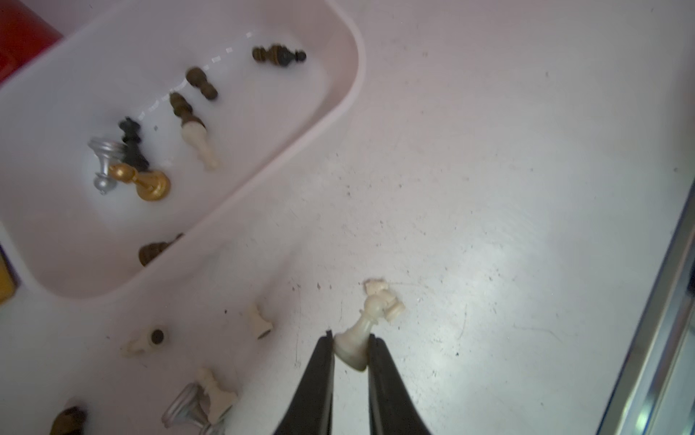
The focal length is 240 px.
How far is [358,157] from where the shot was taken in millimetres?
214

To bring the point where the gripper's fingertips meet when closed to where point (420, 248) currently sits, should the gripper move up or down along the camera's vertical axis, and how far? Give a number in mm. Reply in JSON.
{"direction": "up", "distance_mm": 24}

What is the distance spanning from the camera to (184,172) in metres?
0.213

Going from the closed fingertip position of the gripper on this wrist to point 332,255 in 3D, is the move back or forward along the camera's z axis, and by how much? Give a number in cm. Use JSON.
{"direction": "forward", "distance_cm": 10.3}

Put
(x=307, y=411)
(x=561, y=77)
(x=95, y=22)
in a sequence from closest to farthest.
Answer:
(x=307, y=411), (x=95, y=22), (x=561, y=77)

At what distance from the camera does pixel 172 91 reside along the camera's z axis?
0.221m

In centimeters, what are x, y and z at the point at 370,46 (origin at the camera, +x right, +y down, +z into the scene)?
(2.1, -15.1, 23.4)

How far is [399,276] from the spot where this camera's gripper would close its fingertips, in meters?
0.107

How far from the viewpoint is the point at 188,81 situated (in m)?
0.218

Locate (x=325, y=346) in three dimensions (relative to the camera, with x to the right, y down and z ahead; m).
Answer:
(-0.008, 0.044, 0.086)

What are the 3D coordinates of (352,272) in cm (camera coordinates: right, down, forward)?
(0.3, 4.4, 19.5)

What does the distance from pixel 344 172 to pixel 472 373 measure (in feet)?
0.576

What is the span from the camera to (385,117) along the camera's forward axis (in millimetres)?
220

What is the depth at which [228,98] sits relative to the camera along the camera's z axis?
0.225 meters

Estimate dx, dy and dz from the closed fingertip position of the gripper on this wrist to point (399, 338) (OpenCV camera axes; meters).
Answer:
(0.038, 0.039, 0.090)

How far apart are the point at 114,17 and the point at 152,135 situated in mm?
81

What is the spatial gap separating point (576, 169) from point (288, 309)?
0.265 m

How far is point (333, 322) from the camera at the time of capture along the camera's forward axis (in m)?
0.188

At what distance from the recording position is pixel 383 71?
0.229 m

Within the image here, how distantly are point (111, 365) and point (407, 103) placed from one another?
1.030 ft

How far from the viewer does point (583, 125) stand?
21.5 centimetres

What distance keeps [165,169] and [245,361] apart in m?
0.167

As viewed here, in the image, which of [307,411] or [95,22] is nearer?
[307,411]

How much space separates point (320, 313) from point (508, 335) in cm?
14.4

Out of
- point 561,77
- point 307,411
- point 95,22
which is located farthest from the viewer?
point 561,77

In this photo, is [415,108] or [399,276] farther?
[415,108]

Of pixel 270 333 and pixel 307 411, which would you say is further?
pixel 270 333
